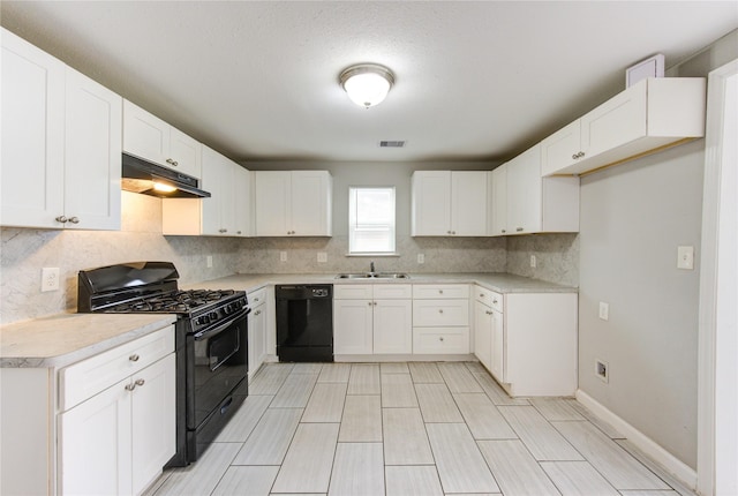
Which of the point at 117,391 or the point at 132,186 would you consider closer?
the point at 117,391

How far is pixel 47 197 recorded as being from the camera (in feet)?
4.54

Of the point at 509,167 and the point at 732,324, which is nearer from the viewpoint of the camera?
the point at 732,324

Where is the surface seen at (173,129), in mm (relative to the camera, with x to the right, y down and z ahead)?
(-1450, -877, 2248)

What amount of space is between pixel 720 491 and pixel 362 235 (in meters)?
3.41

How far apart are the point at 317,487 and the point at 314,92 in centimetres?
243

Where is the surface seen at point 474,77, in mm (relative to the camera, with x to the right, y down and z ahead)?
(672, -1083, 1930)

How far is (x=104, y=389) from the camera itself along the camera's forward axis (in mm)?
1277

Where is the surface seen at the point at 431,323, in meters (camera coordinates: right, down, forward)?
(0.69, 0.82, 3.30)

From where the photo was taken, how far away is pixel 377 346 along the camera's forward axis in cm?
331

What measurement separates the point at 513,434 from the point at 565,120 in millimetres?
2532

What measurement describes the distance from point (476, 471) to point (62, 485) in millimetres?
1904

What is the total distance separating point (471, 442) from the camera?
2.01 m

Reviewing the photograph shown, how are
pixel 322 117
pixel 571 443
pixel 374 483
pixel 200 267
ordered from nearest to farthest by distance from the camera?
pixel 374 483 → pixel 571 443 → pixel 322 117 → pixel 200 267

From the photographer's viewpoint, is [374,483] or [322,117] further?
[322,117]

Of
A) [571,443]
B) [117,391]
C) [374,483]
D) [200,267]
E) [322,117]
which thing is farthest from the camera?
[200,267]

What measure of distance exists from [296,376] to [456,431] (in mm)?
1585

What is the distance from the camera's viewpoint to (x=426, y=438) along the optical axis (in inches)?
80.6

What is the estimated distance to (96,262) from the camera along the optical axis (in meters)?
1.99

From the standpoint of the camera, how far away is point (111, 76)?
189cm

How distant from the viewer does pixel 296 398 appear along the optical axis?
2574mm

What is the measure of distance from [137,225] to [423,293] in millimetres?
2665

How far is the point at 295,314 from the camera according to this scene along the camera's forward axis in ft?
10.8
